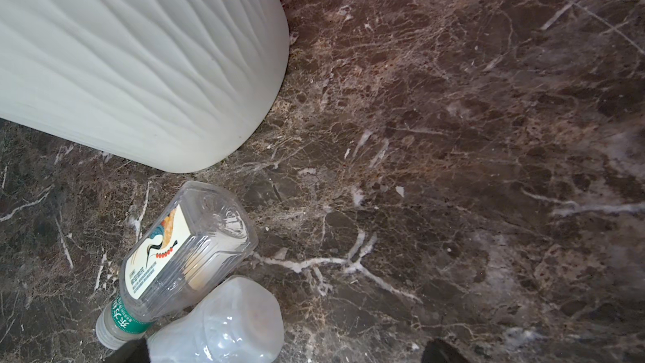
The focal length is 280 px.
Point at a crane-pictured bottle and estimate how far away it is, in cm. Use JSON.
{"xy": [200, 239], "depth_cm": 18.0}
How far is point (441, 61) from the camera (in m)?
0.207
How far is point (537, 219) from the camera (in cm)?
16.4
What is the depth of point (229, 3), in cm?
17.8
